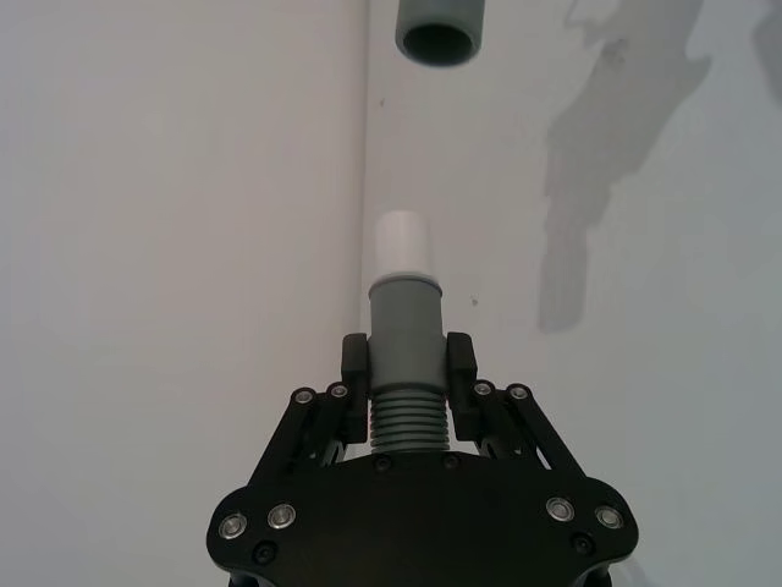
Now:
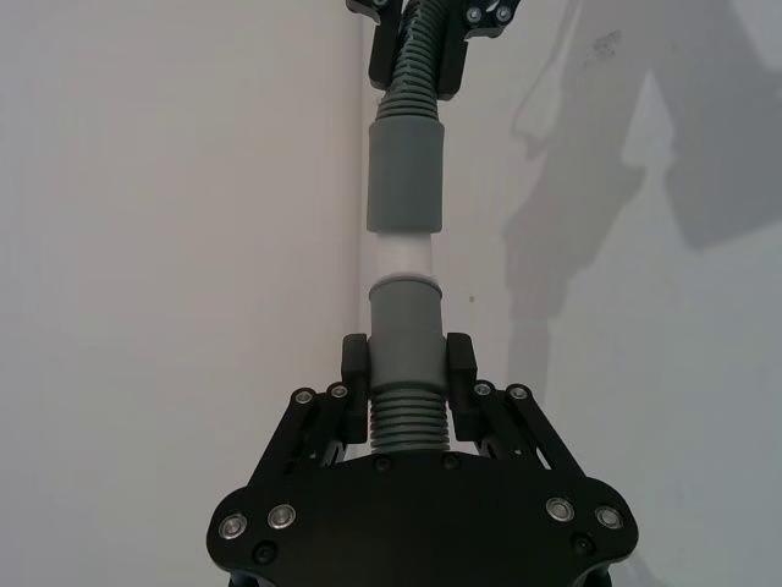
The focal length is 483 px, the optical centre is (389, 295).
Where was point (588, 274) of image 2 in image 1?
[593, 278]
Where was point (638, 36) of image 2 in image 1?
[647, 41]
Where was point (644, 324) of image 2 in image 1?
[649, 329]
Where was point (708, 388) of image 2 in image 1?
[713, 394]
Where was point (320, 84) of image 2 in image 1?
[325, 83]
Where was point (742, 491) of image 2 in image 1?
[746, 496]
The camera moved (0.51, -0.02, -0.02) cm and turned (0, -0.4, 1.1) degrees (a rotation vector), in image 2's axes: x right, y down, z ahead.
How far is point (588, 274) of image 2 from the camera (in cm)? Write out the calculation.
Match in image 1: (593, 278)
Lens distortion: small
With the camera's turn undone = (593, 278) rotated by (0, 0.4, -1.1) degrees = (597, 274)
Parallax in x = 597 - 588 = 9 px, too small to triangulate
Depth by eye ≈ 26.7 cm
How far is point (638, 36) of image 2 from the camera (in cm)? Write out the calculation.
Match in image 1: (647, 41)
Lens distortion: small
With the camera's turn undone = (647, 41) rotated by (0, 0.4, -1.1) degrees = (646, 35)
Parallax in x = 646 - 638 = 8 px, too small to triangulate
Depth by eye ≈ 28.0 cm
